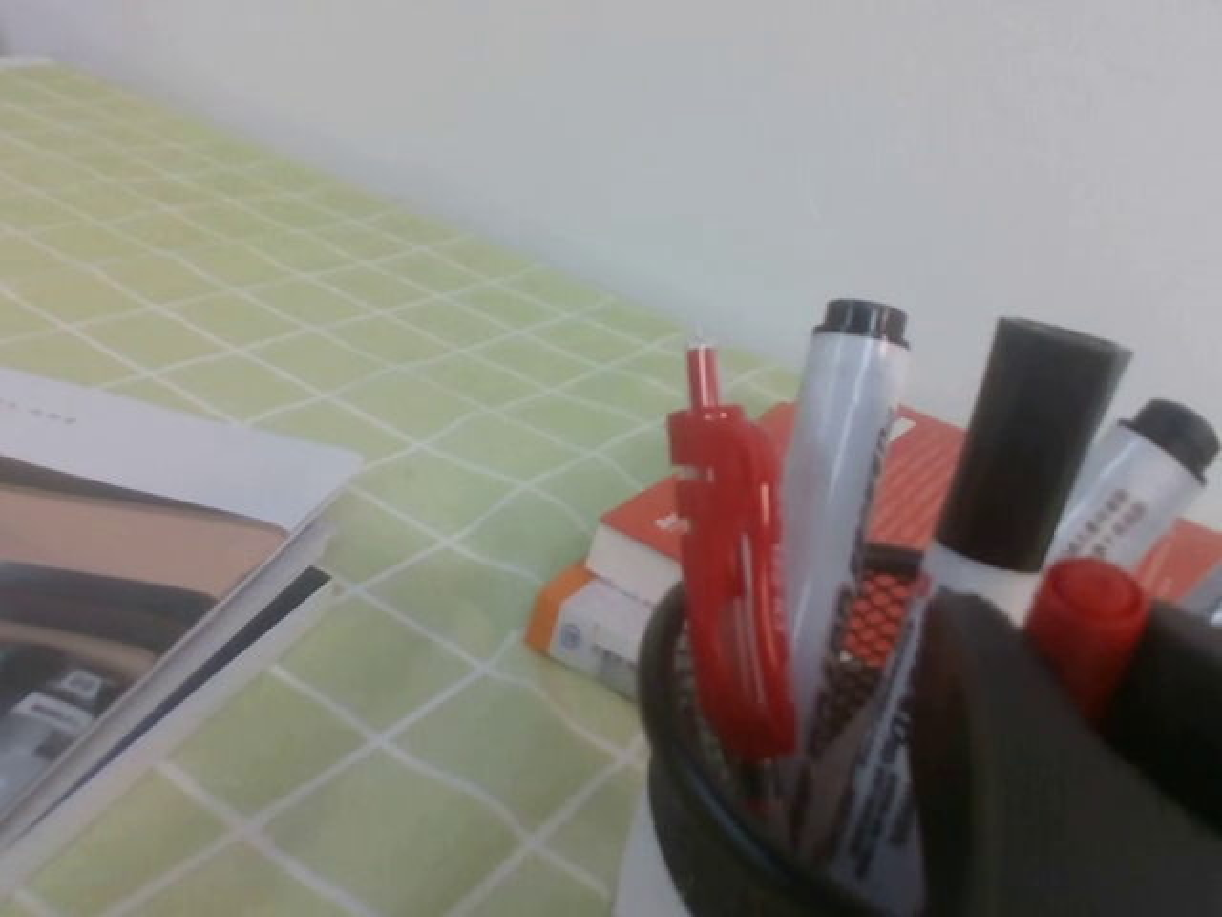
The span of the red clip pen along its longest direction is 5 cm.
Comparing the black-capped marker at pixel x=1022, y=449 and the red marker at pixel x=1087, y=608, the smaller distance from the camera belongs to the red marker.
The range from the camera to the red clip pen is 16 cm.
